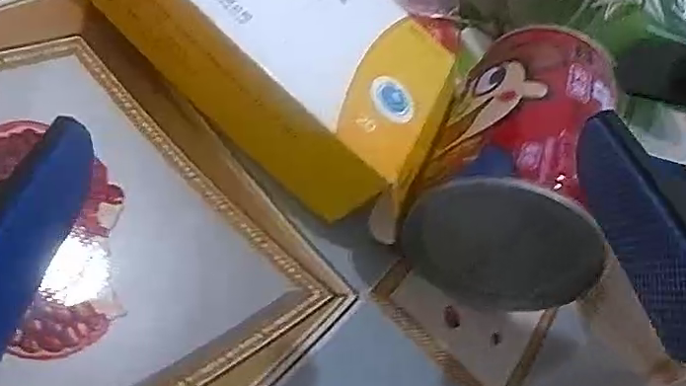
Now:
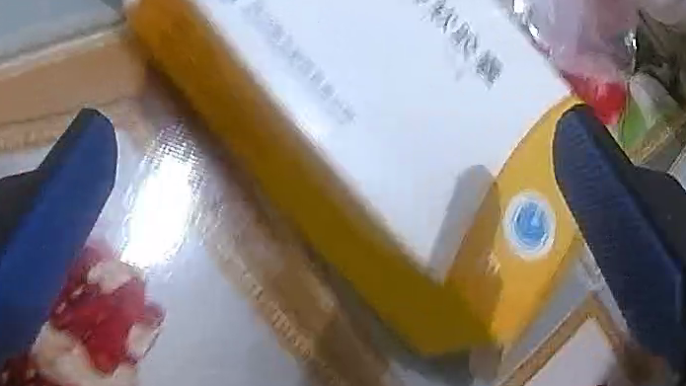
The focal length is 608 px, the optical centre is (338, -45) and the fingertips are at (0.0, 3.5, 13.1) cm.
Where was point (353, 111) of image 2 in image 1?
[248, 14]
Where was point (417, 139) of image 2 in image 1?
[297, 35]
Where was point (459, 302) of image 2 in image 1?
[350, 148]
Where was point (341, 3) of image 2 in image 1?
out of view
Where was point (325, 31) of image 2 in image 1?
out of view
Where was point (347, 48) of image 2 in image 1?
out of view
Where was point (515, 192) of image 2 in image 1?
[376, 76]
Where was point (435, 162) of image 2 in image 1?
[313, 51]
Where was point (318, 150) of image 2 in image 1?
[229, 43]
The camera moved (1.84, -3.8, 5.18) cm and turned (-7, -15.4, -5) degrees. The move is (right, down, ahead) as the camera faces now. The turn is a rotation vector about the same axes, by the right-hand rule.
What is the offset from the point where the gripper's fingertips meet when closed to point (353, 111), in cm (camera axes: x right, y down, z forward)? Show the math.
Match in image 1: (248, 14)
Lens distortion: small
Without the rotation = (248, 14) rotated by (7, 15.4, 5) degrees = (411, -62)
Shift in y = -62 - 111 = -173 px
Pixels from centre = -62 - (-45) = -17 px
Depth = (focal length * move down - pixels from centre * move ahead) / shift = (608 * (-3.8) - (-17) * 5.18) / (-173) = (-2310.4 - (-88.06)) / (-173) = -2222.34 / (-173) = 12.8 cm
Right of the camera = (x - centre x) * depth / focal length = (353 - 338) * 12.8 / 608 = 0.3 cm
Down from the camera = (y - centre y) * depth / focal length = (111 - (-45)) * 12.8 / 608 = 3.3 cm
Offset = (right, down, depth) - fingertips = (0.3, 3.3, 12.8) - (0.0, 3.5, 13.1) = (0.3, -0.2, -0.3) cm
Between the fingers? yes
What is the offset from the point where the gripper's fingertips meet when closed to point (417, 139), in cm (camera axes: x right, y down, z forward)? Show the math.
Match in image 1: (297, 35)
Lens distortion: small
Without the rotation = (297, 35) rotated by (7, 15.4, 5) degrees = (458, -36)
Shift in y = -36 - 139 = -175 px
Pixels from centre = -36 - (-45) = 9 px
Depth = (focal length * move down - pixels from centre * move ahead) / shift = (608 * (-3.8) - 9 * 5.18) / (-175) = (-2310.4 - 46.62) / (-175) = -2357.02 / (-175) = 13.5 cm
Right of the camera = (x - centre x) * depth / focal length = (417 - 338) * 13.5 / 608 = 1.8 cm
Down from the camera = (y - centre y) * depth / focal length = (139 - (-45)) * 13.5 / 608 = 4.1 cm
Offset = (right, down, depth) - fingertips = (1.8, 4.1, 13.5) - (0.0, 3.5, 13.1) = (1.8, 0.6, 0.4) cm
Between the fingers? yes
